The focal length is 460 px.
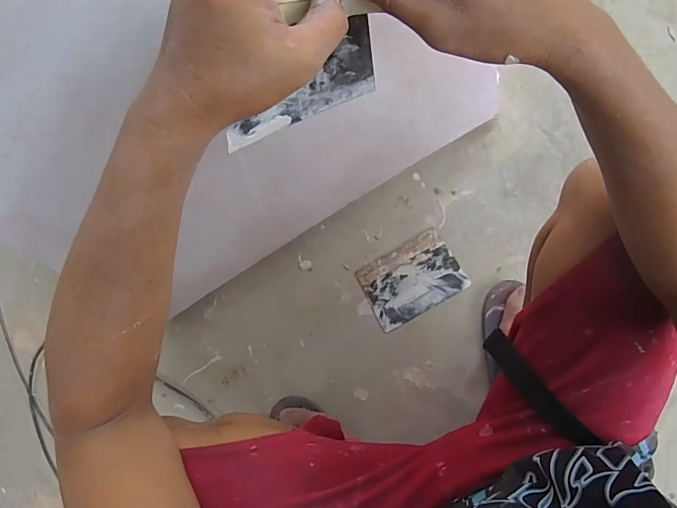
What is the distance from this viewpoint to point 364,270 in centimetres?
63.6

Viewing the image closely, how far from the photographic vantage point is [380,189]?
0.64m

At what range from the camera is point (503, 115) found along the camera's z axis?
0.63 metres

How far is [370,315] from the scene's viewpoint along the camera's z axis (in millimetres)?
633

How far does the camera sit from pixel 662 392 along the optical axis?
1.075ft

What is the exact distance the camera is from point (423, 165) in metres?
0.63

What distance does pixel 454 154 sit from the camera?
0.63m

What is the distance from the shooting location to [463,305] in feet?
2.04
